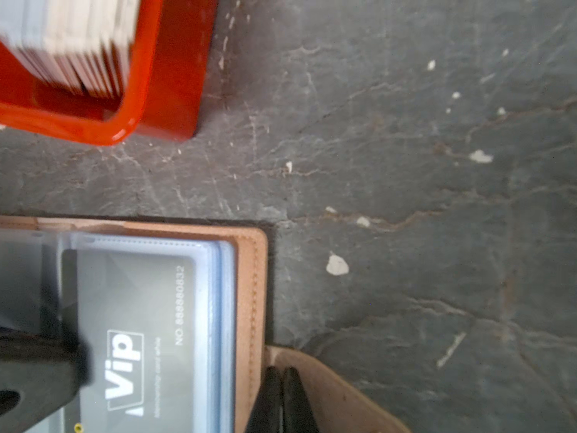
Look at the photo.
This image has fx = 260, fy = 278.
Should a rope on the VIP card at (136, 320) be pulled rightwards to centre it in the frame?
yes
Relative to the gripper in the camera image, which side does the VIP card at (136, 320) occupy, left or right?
left
